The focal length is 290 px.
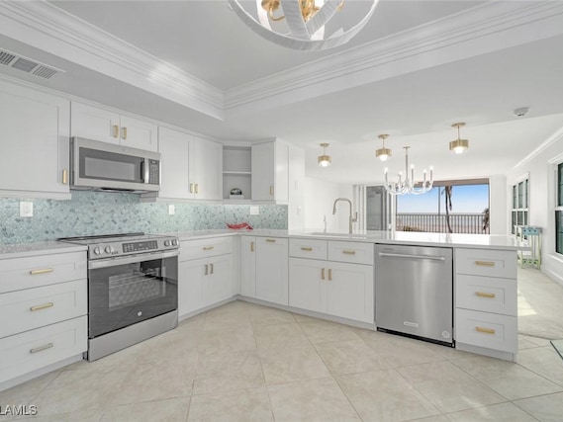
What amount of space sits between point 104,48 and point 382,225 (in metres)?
10.7

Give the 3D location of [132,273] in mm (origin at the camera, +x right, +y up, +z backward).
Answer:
(-1304, -544, -2565)

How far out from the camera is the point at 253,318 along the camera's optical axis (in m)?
3.21

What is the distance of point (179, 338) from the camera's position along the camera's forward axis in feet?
8.92

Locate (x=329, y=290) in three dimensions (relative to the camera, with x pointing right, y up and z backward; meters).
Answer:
(0.52, -0.85, -3.12)

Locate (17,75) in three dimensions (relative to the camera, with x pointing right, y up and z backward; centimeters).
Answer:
(-187, 96, -209)

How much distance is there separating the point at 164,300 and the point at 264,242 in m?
1.30

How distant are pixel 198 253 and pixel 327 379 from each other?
1895 mm

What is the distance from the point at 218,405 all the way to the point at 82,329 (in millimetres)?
1280

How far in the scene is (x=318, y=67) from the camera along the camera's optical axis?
94.2 inches

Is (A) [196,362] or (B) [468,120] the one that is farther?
(B) [468,120]

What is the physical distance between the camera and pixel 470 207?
36.3ft

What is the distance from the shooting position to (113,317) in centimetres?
243

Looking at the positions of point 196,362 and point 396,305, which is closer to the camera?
point 196,362

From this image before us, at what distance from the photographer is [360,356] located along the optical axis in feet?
7.79

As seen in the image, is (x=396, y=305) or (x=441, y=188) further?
(x=441, y=188)

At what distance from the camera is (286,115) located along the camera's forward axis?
2931mm

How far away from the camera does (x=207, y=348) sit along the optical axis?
251cm

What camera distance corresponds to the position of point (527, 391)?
1.87 metres

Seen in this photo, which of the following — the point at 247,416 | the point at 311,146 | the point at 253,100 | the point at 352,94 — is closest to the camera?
the point at 247,416

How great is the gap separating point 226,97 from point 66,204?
179cm

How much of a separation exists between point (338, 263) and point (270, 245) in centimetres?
90

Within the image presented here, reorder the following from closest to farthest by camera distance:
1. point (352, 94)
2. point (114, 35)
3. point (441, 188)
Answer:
point (114, 35) → point (352, 94) → point (441, 188)
